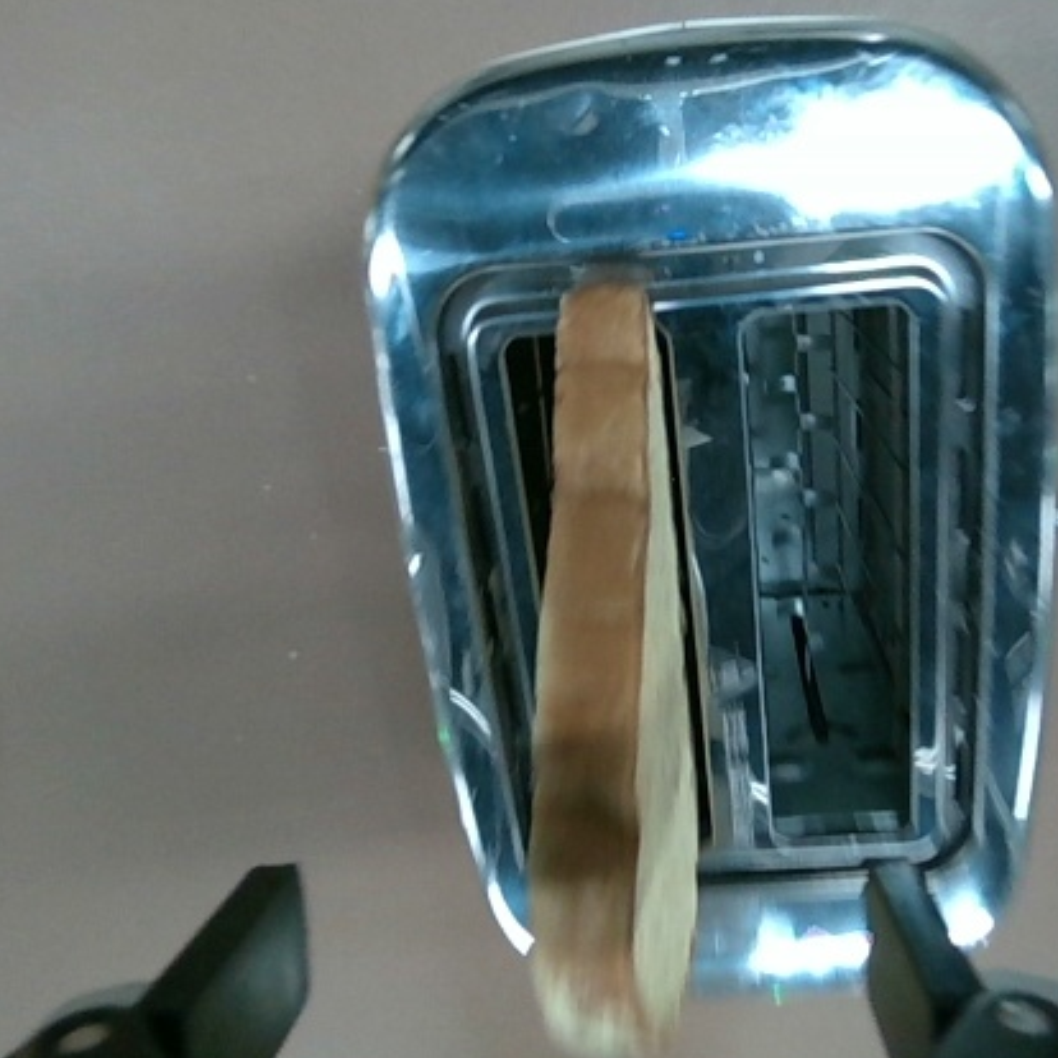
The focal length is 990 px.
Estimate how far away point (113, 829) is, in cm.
49.7
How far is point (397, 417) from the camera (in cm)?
22.5
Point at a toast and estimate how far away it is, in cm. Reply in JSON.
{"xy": [604, 647], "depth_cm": 17.8}
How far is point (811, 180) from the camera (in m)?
0.197
